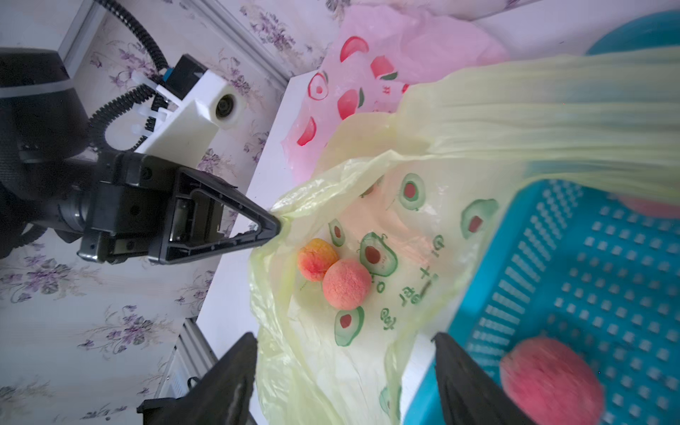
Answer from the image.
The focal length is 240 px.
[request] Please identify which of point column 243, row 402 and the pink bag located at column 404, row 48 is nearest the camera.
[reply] Point column 243, row 402, by the look of it.
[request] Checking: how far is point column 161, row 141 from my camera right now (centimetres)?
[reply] Close to 16.7 cm.
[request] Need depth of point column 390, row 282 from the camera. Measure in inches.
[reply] Maybe 13.1 in.
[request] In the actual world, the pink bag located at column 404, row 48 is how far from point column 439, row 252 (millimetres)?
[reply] Looks like 327 mm.
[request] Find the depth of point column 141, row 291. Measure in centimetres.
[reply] About 60.0 cm from the camera.
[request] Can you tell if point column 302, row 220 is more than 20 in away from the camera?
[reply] no
